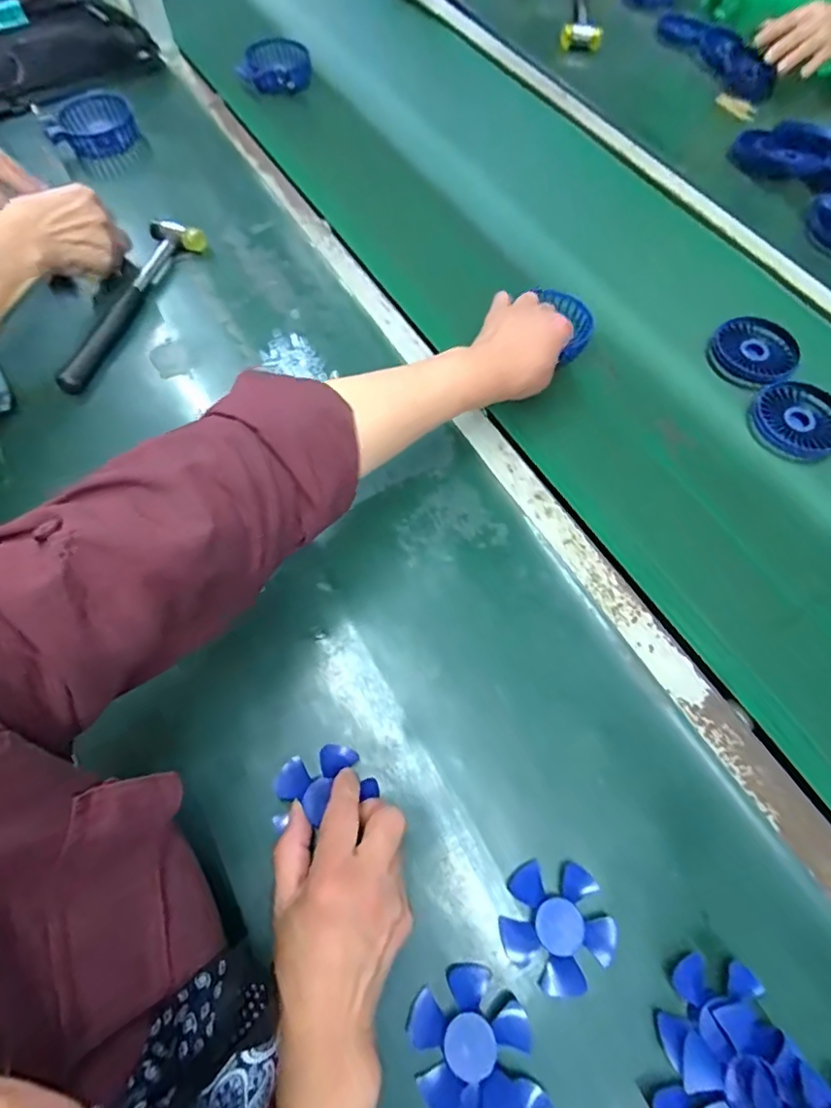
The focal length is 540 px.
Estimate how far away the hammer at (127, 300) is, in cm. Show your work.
Opposite edges: (193, 227), (57, 383)
Actual size parallel to the image plane ≈ 21.9 cm
Size in pixels = √((193 - 57)² + (383 - 227)²) = 207 px
Distance = focal length · actual size / size in pixels = 540 · 21.9 / 207 = 57.1 cm
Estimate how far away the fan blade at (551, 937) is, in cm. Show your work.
Opposite edges: (565, 861), (565, 998)
Actual size parallel to the image plane ≈ 8.9 cm
Size in pixels = 998 - 861 = 137 px
Distance = focal length · actual size / size in pixels = 540 · 8.9 / 137 = 35.1 cm
